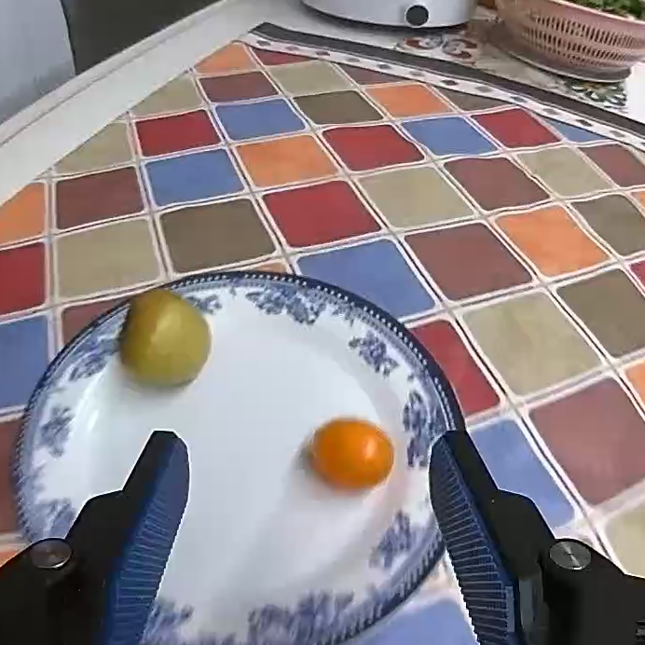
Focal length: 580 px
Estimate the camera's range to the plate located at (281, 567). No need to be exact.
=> 23 cm
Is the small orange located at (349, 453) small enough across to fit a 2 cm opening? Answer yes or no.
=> no
